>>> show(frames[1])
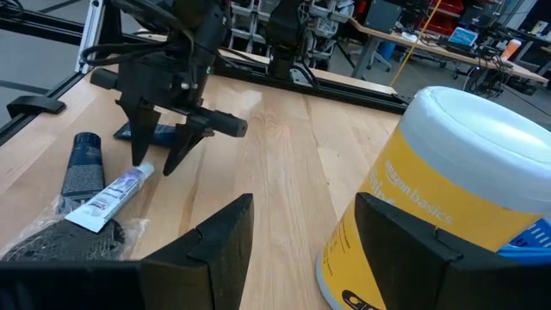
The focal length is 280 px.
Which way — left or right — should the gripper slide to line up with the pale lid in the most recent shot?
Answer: Right
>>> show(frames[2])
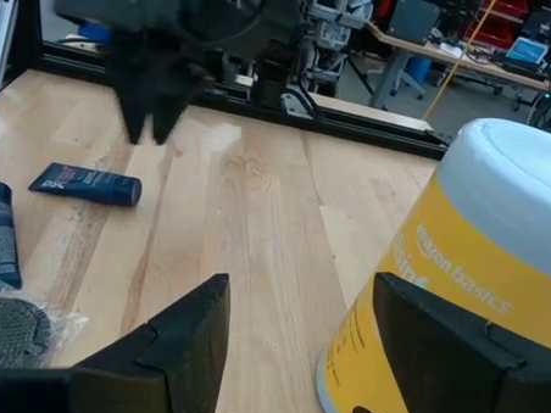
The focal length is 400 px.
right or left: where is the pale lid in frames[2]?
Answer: Right
